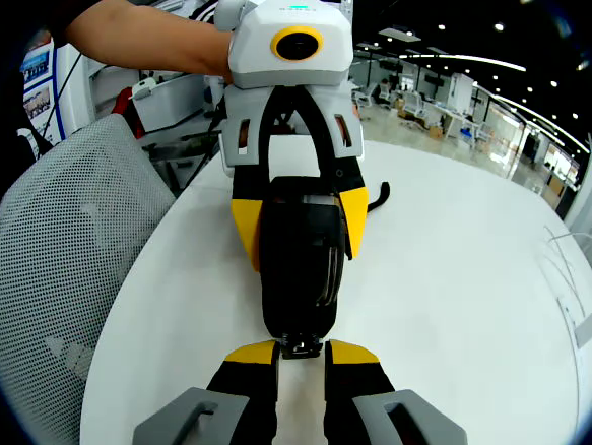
Assess if the surface at (393, 102) is at a larger distance from the camera than the surface at (134, 343). -> Yes.
Assess if the surface at (221, 214) is at a larger distance from the camera than the surface at (396, 59). -> No.
Assess if the surface at (171, 310) is at a larger distance from the camera than the surface at (409, 71). -> No.
